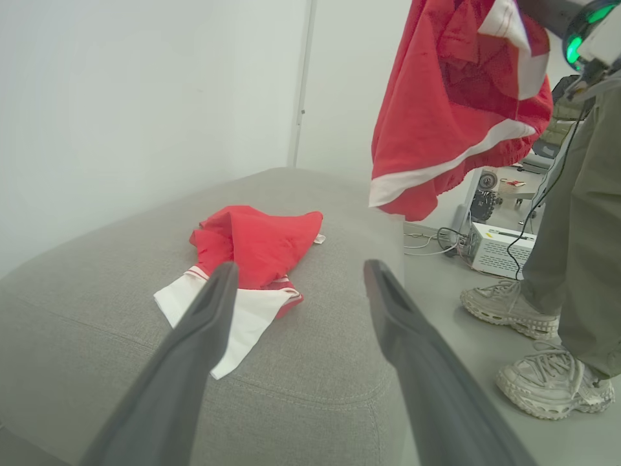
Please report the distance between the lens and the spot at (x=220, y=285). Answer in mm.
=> 92 mm, roughly.
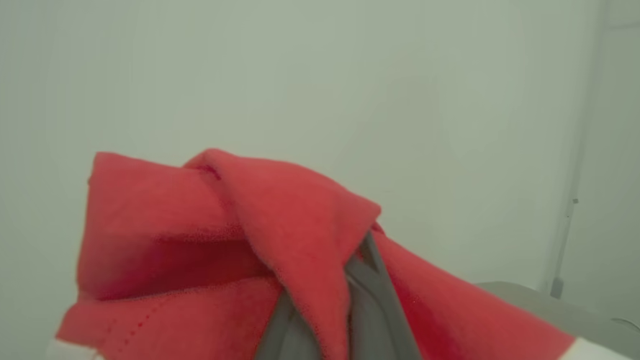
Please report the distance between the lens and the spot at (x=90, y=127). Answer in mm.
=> 613 mm, roughly.
